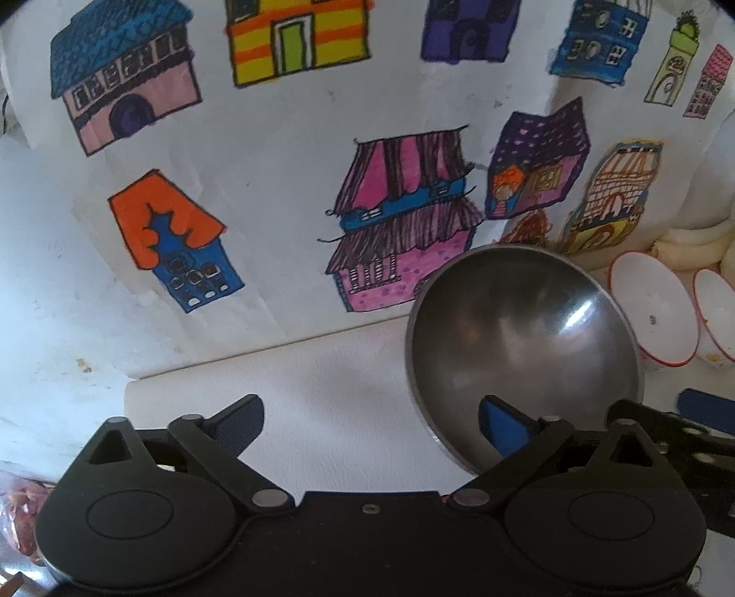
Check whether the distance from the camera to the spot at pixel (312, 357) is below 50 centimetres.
Yes
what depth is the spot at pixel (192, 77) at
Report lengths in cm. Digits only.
7.2
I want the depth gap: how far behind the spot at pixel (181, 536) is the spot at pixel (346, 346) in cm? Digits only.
16.3
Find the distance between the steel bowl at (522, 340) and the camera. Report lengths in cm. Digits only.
18.0
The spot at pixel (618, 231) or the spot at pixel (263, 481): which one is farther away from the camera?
spot at pixel (618, 231)
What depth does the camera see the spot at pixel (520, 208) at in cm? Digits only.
15.9
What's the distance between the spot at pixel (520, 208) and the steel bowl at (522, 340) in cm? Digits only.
7.3
